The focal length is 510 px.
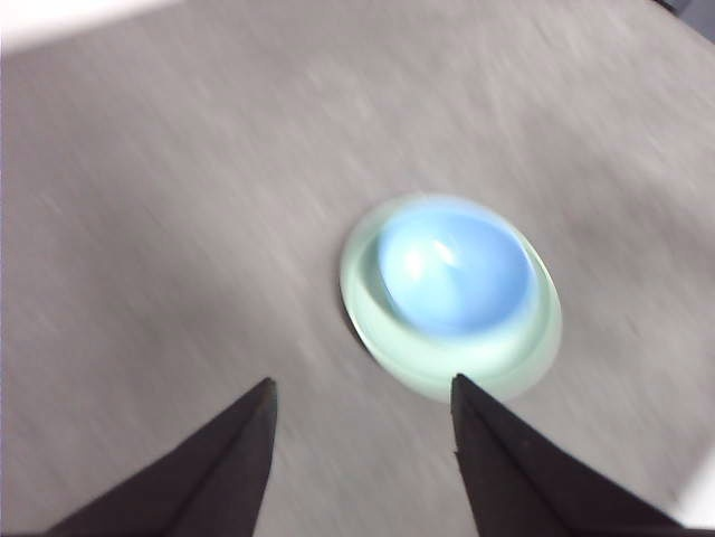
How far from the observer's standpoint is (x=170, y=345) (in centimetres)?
42.0

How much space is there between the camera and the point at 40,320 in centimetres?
41.2

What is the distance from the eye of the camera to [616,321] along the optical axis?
0.510m

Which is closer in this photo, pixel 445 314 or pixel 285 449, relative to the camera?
pixel 285 449

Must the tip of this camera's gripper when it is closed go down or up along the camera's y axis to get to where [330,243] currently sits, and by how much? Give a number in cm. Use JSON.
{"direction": "up", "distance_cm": 5.5}

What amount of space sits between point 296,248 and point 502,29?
1.546ft

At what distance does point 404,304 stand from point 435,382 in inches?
2.98

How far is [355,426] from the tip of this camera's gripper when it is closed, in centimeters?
30.7

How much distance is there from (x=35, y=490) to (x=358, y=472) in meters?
0.229

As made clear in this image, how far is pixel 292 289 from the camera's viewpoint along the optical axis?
465mm

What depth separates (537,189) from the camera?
580 mm

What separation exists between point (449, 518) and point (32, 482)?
0.996 feet

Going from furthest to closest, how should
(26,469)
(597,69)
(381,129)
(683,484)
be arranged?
(597,69)
(381,129)
(683,484)
(26,469)

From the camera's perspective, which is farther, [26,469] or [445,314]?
[445,314]

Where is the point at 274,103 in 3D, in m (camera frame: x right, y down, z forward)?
(-0.103, -0.187, 0.573)

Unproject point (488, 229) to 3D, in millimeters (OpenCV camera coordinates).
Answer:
(116, -37, 478)

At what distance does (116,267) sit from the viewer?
44.5 centimetres

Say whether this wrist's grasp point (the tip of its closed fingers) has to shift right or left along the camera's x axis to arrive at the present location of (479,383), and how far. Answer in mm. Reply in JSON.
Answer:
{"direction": "right", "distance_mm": 101}

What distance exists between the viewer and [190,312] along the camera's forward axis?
43.7cm

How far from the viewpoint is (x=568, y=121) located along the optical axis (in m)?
0.647

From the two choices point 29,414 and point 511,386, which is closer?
point 29,414

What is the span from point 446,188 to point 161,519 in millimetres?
516

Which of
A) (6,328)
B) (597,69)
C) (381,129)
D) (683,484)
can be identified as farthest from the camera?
(597,69)

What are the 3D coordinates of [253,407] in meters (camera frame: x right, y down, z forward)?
(-0.023, 0.028, 0.104)

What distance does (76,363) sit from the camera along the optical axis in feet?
1.315

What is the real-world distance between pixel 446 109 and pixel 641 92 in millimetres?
299

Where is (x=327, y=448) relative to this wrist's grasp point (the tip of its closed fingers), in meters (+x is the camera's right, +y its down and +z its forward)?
(-0.031, 0.112, 0.278)
